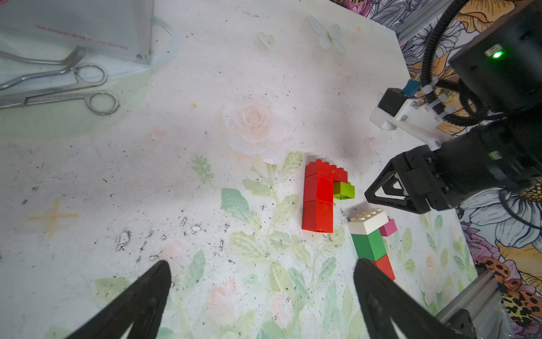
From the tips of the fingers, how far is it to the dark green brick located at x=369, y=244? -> 274 mm
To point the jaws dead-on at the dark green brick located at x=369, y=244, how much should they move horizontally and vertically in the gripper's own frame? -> 167 mm to the right, 155 mm down
